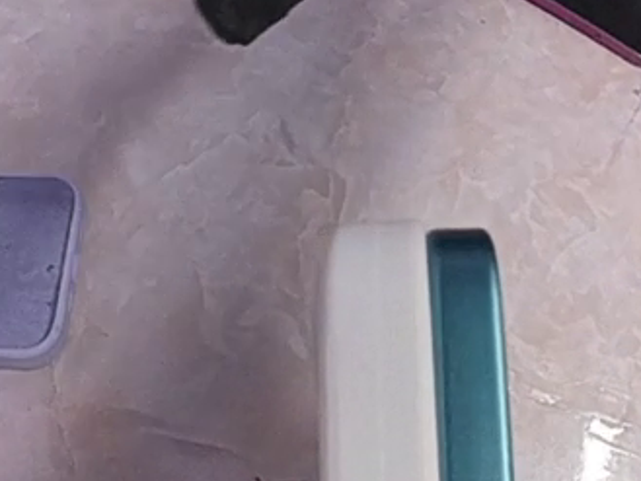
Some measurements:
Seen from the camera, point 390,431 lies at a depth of 6.3 cm.
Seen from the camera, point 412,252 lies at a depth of 7.1 cm.
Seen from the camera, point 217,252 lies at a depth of 25.0 cm.
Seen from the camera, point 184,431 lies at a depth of 21.2 cm.
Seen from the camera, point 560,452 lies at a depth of 21.6 cm.
